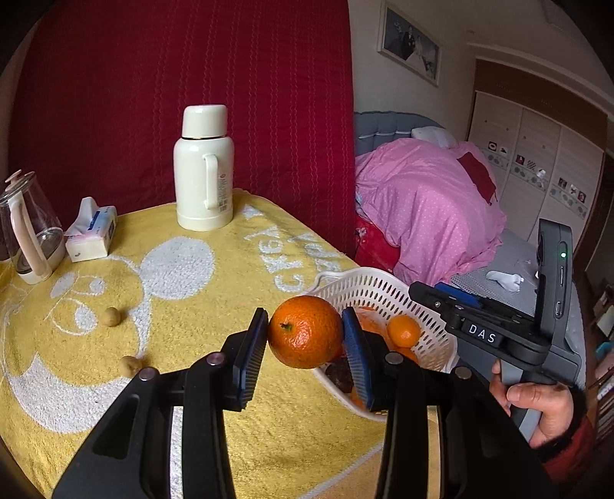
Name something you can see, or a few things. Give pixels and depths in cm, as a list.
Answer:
- yellow towel (215, 299): 30.7 cm
- orange (305, 336): 10.3 cm

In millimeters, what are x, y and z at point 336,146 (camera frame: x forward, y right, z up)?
(1128, 167, 550)

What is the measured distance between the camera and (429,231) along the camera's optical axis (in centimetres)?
100.2

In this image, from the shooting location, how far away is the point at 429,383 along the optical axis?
6.6 centimetres

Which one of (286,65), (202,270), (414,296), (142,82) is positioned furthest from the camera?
(286,65)

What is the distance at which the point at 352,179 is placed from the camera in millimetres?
1248

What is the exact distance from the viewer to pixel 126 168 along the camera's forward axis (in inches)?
26.10

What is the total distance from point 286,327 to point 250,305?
21.8cm

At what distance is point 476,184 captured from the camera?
4.392ft

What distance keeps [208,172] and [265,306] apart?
0.774 ft

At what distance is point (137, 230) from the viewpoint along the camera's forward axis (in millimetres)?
402

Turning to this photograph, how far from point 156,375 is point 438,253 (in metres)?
1.13

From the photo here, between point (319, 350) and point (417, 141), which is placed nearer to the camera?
point (319, 350)

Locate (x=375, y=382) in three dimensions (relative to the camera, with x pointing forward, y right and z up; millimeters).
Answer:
(68, 24, -43)

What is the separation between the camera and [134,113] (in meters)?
0.59

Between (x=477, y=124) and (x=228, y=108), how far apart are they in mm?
3722

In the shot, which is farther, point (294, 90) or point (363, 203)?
point (363, 203)

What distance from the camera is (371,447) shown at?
167 millimetres
